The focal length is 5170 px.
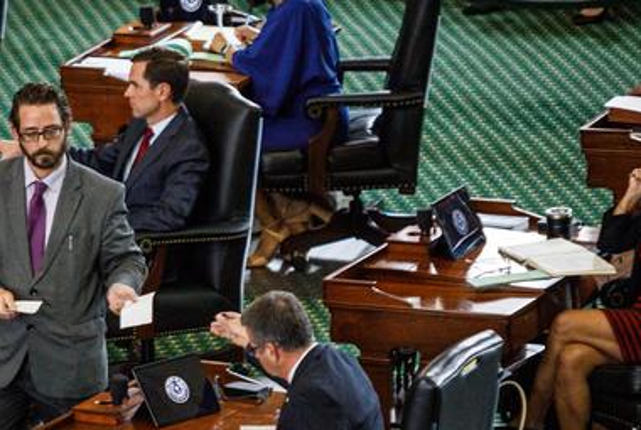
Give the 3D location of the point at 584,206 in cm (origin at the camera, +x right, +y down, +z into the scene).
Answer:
(101, -3, 1988)

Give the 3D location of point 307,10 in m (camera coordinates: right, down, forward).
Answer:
(-0.04, -0.72, 18.35)

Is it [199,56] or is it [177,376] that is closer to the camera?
[177,376]

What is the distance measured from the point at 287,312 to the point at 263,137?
6059 mm

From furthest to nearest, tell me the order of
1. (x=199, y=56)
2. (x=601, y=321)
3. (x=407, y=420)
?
(x=199, y=56)
(x=601, y=321)
(x=407, y=420)

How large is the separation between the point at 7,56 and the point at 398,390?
848 centimetres

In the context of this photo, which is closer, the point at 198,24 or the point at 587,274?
the point at 587,274

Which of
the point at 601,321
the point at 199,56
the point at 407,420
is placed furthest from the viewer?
the point at 199,56

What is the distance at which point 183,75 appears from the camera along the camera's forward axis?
52.9 ft

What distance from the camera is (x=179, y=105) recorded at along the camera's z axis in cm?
1623

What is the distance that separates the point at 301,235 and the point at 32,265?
17.0 ft

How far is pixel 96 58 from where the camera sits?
63.4 ft

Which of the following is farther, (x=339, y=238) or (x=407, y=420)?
(x=339, y=238)

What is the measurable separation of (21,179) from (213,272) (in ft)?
6.57

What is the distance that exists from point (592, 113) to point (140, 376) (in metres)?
8.79

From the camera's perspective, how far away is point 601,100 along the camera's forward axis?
22.3 metres

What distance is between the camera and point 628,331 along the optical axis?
49.1 ft

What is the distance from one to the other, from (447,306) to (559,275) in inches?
16.3

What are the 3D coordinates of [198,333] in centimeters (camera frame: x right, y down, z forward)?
(-42, 41, 1791)

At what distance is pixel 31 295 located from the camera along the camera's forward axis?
1435 centimetres

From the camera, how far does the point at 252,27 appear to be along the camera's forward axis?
1976 centimetres

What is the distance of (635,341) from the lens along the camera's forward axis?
49.0ft

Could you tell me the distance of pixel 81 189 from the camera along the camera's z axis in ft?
47.2
